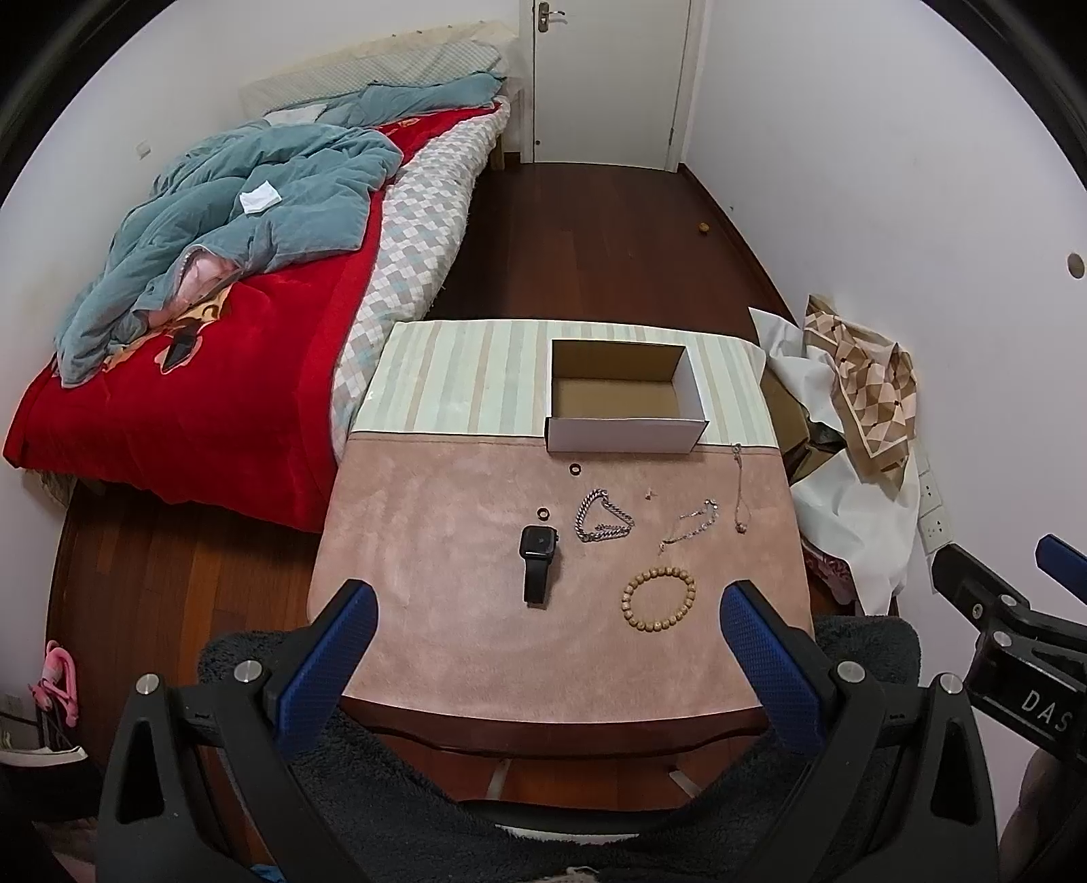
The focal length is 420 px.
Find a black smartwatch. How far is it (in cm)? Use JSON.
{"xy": [537, 541], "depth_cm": 39.6}
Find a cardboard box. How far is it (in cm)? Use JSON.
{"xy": [617, 397], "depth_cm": 54.0}
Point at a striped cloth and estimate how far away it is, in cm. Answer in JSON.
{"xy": [447, 378], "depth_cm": 55.3}
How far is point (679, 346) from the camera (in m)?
0.499
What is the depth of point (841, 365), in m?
0.869
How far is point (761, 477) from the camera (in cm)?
48.5
